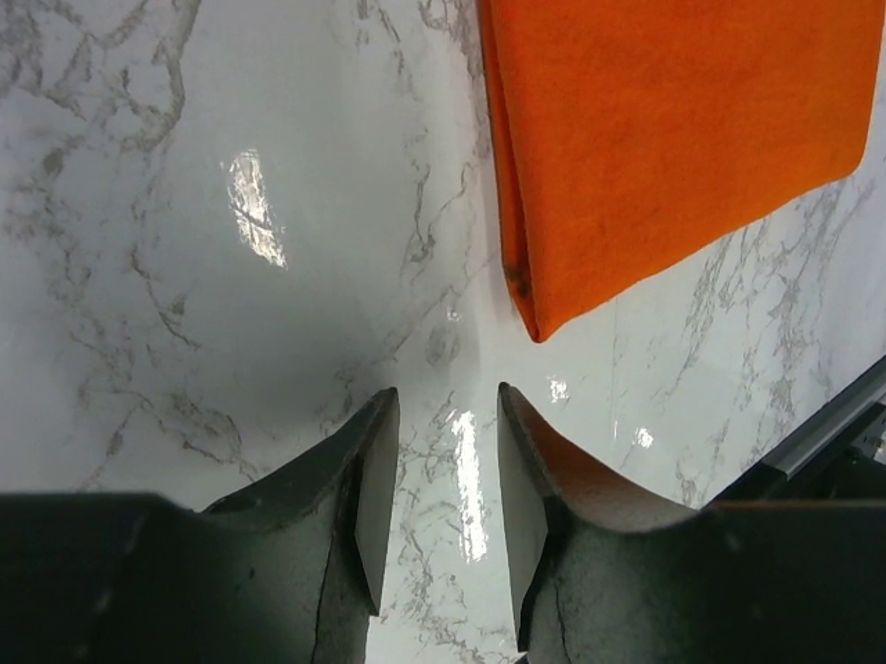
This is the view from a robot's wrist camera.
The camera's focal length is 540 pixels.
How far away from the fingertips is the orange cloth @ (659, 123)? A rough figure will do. From the fingertips, the distance to the orange cloth comes to 105 mm.
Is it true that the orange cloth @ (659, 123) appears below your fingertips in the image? No.
